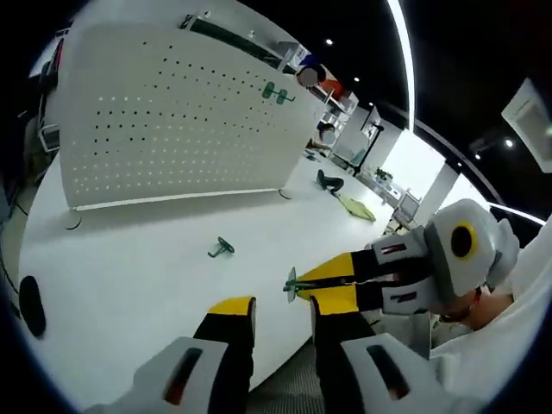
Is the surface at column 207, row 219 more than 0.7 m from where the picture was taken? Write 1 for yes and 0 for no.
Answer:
0
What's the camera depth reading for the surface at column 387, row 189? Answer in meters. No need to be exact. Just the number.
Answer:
3.26
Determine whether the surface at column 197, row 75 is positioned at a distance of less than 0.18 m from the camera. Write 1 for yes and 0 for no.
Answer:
0
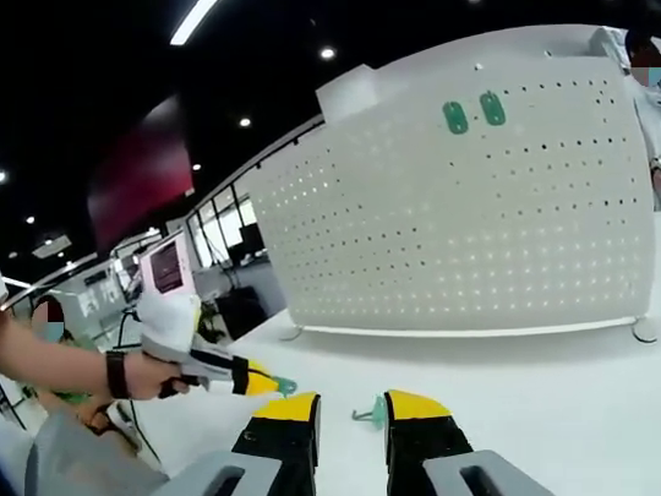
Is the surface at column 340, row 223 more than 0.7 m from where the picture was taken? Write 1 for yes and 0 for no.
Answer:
0
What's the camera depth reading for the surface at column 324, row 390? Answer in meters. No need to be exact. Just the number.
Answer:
0.34
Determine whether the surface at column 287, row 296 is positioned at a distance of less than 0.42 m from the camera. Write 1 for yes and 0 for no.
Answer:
0
